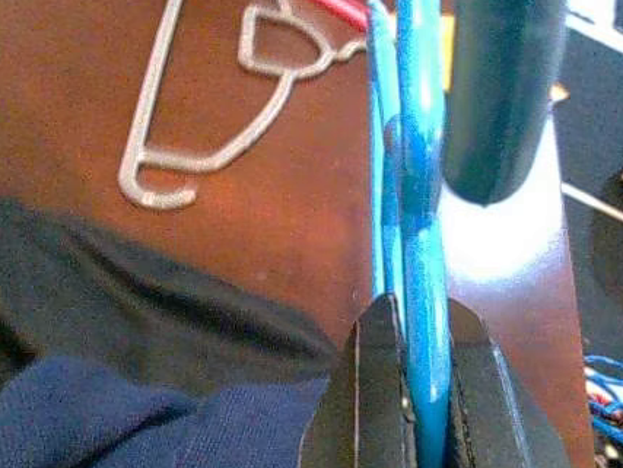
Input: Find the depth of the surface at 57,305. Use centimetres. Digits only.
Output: 23.7
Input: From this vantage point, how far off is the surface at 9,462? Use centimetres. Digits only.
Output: 15.4
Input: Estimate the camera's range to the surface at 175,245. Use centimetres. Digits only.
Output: 28.9
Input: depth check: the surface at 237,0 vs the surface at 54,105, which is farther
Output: surface at 237,0
